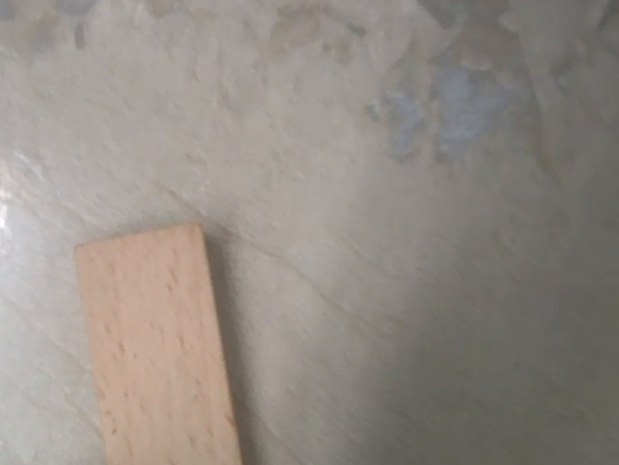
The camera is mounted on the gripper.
1. Determine whether the tan brick at pixel 165,385 or the point at 360,44 is closer to the camera.
1. the point at 360,44 2. the tan brick at pixel 165,385
2. the tan brick at pixel 165,385
2. From where this photo was taken, how far away is the tabletop at pixel 525,306?
1. 0.126 m 2. 0.081 m
1. 0.126 m
3. Distance of the point at 428,36 from the lens?
1. 0.059 m 2. 0.028 m 3. 0.128 m
3. 0.128 m
